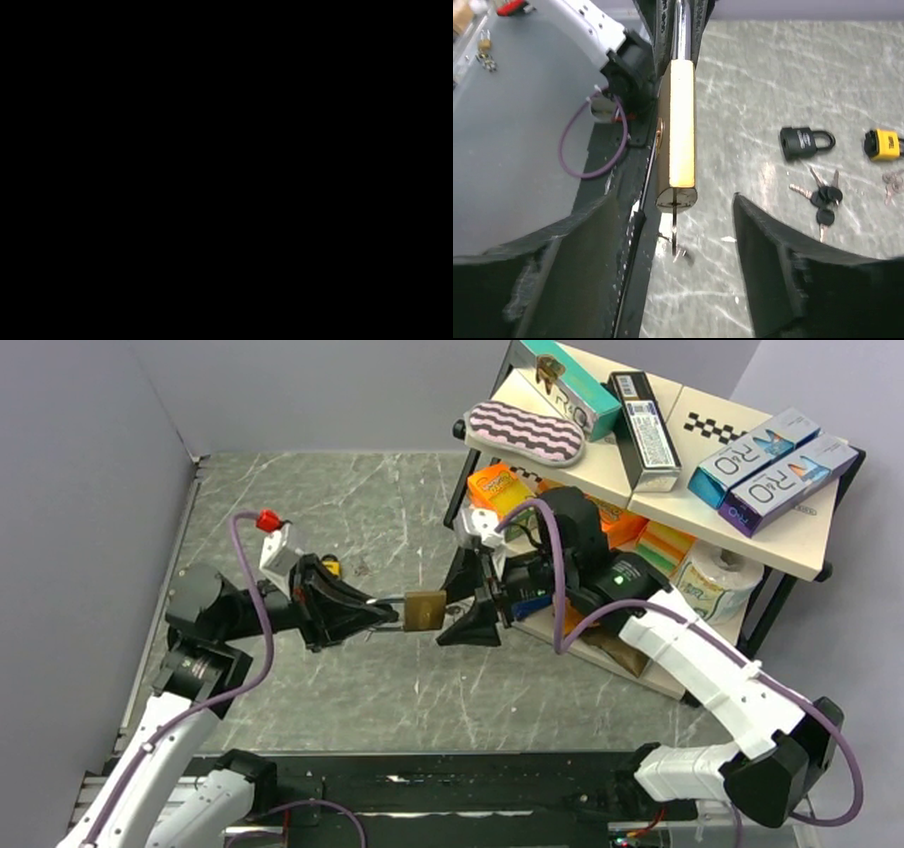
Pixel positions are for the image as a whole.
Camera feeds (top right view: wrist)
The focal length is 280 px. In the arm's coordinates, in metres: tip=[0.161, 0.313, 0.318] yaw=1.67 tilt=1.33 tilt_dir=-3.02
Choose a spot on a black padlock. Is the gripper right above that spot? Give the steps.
Black padlock: pixel (805, 141)
Spot straight below the gripper: (673, 201)
Gap right in the picture ≈ 0.180 m
Gap up in the picture ≈ 0.197 m
Picture right, in the arm's axes = (cos(yaw), sin(yaw)) = (cos(1.67), sin(1.67)) = (-0.099, 0.995)
Picture up, in the arm's axes = (-sin(yaw), cos(yaw)) = (-0.995, -0.099)
Move = gap right × picture right + gap up × picture up = 0.180 × (-0.099, 0.995) + 0.197 × (-0.995, -0.099) = (-0.214, 0.160) m
Goal = tip + move = (0.161, 0.313) + (-0.214, 0.160) = (-0.053, 0.473) m
Length of the move = √((-0.214)² + 0.160²) = 0.267 m
Lined up (within 0.02 m)? 0.267 ≥ 0.02, so no
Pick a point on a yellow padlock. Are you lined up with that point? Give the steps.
Yellow padlock: pixel (882, 144)
Spot straight below the gripper: (673, 201)
Gap right in the picture ≈ 0.299 m
Gap up in the picture ≈ 0.182 m
Picture right, in the arm's axes = (cos(yaw), sin(yaw)) = (cos(1.67), sin(1.67)) = (-0.099, 0.995)
Picture up, in the arm's axes = (-sin(yaw), cos(yaw)) = (-0.995, -0.099)
Move = gap right × picture right + gap up × picture up = 0.299 × (-0.099, 0.995) + 0.182 × (-0.995, -0.099) = (-0.211, 0.279) m
Goal = tip + move = (0.161, 0.313) + (-0.211, 0.279) = (-0.050, 0.592) m
Length of the move = √((-0.211)² + 0.279²) = 0.350 m
Lined up (within 0.02 m)? 0.350 ≥ 0.02, so no
